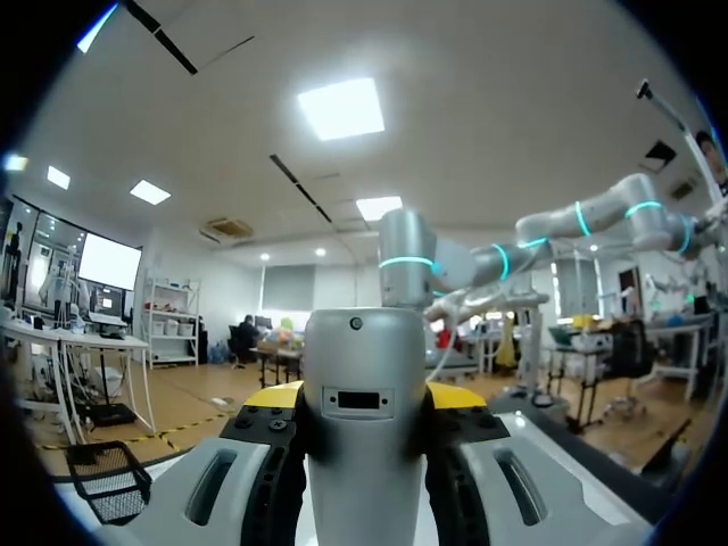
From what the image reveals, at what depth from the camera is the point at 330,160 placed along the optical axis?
230.1 centimetres

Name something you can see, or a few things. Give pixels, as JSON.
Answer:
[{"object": "black mesh basket", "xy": [108, 481]}]

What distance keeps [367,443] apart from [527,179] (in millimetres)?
3215

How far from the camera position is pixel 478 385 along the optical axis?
3.146 metres

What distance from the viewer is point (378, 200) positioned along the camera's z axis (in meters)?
3.097

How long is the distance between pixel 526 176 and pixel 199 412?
4444 millimetres

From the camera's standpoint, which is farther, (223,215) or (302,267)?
(302,267)

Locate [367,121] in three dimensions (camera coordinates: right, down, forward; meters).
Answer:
(-0.013, -1.325, 1.683)

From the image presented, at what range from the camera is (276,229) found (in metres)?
3.921

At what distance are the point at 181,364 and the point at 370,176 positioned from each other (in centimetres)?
452.1

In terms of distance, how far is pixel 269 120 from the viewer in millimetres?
1632

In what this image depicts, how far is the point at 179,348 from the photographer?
135.88 inches

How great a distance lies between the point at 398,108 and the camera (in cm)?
161.1

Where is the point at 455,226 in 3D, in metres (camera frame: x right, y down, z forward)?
(1.443, -0.908, 3.803)

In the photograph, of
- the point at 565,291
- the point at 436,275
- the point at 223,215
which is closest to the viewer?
the point at 436,275

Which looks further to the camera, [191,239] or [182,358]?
[191,239]

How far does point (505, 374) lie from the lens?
3.584m

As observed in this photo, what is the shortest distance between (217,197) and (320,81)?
2.267 m
